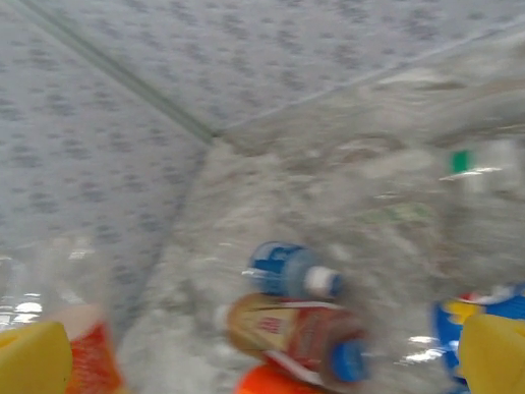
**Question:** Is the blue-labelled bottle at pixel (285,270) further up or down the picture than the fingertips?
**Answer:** up

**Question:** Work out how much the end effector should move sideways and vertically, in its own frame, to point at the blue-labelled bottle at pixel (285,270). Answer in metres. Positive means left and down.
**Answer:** -0.025, 0.181

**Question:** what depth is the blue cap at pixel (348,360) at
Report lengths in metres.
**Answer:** 0.316

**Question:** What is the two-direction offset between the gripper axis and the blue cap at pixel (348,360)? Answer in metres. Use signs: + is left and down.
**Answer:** -0.070, 0.188

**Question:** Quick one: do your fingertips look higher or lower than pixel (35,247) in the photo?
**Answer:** lower

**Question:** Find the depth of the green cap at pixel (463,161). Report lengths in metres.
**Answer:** 0.326

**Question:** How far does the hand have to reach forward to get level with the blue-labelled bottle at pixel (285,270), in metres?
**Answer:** 0.265

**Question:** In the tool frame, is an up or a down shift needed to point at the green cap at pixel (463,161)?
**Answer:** down

